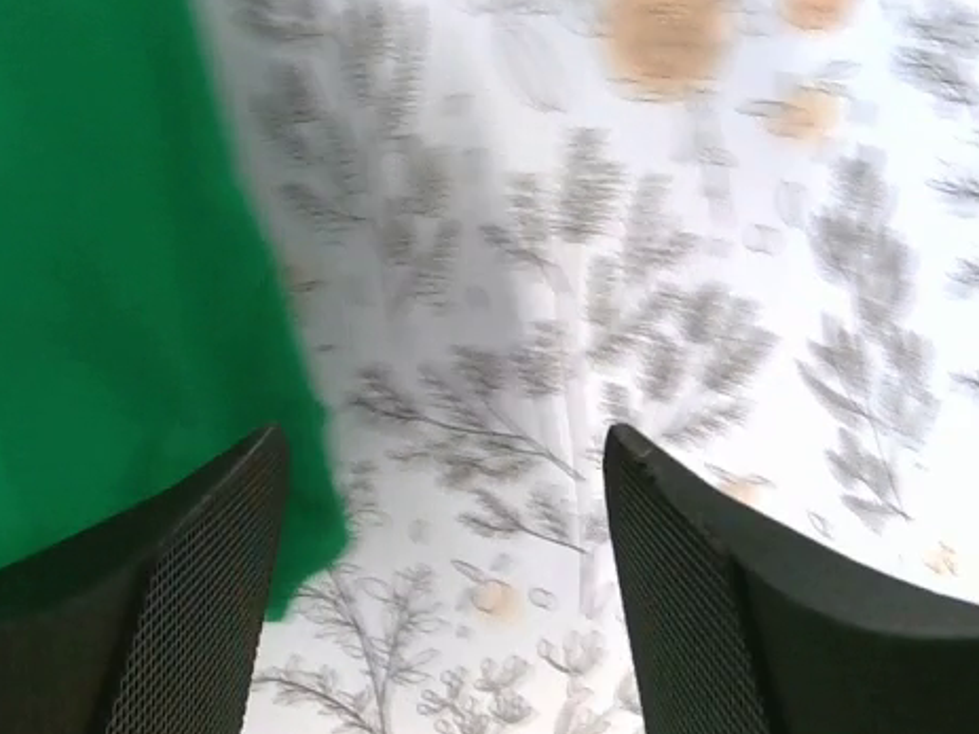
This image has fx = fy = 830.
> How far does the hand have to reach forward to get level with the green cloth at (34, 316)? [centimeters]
2.1 centimetres
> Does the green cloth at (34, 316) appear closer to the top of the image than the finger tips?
yes
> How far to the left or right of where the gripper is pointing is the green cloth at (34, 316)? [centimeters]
7.7 centimetres to the left
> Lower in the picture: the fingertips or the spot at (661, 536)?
the spot at (661, 536)
